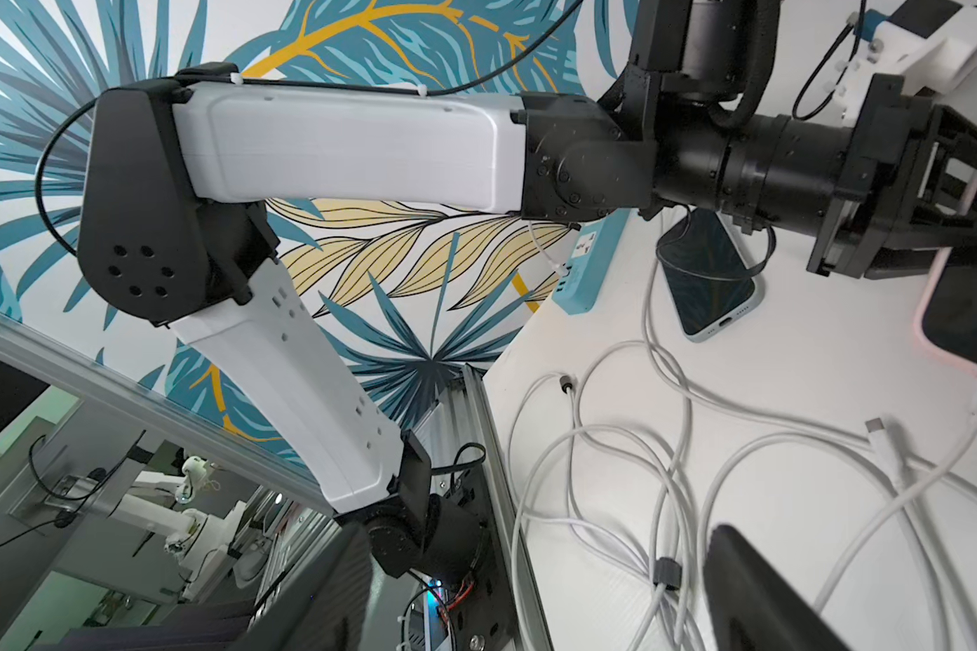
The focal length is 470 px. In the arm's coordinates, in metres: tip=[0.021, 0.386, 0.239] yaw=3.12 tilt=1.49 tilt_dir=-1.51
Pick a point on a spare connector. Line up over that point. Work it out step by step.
Spare connector: at (881, 430)
Where the gripper would land: below the image
Error right in the image ≈ 0.053 m
Error up in the image ≈ 0.125 m
Image right, in the arm's axes = (cos(yaw), sin(yaw)) = (cos(3.12), sin(3.12)) = (-1.000, 0.022)
Image up, in the arm's axes = (-sin(yaw), cos(yaw)) = (-0.022, -1.000)
Move = error right × image right + error up × image up = 0.053 × (-1.000, 0.022) + 0.125 × (-0.022, -1.000) = (-0.056, -0.124) m
Target = tip + move = (0.021, 0.386) + (-0.056, -0.124) = (-0.035, 0.262) m
Distance to move = √((-0.056)² + (-0.124)²) = 0.136 m
Lined up already (within 0.02 m)? 0.136 ≥ 0.02, so no
